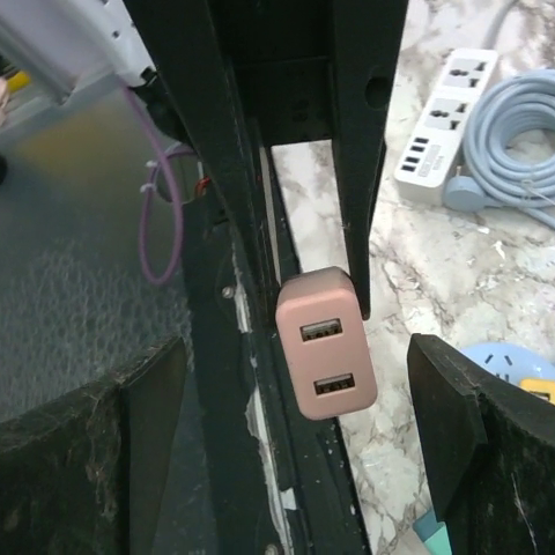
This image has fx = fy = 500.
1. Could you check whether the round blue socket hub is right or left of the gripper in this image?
right
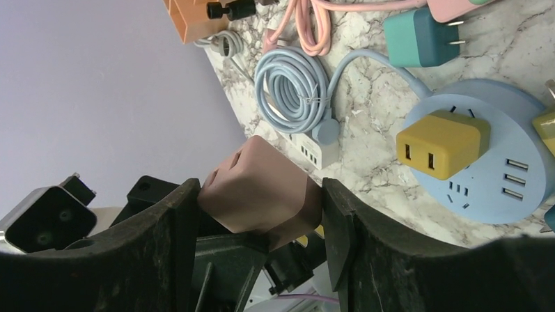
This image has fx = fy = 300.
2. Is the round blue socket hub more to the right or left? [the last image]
right
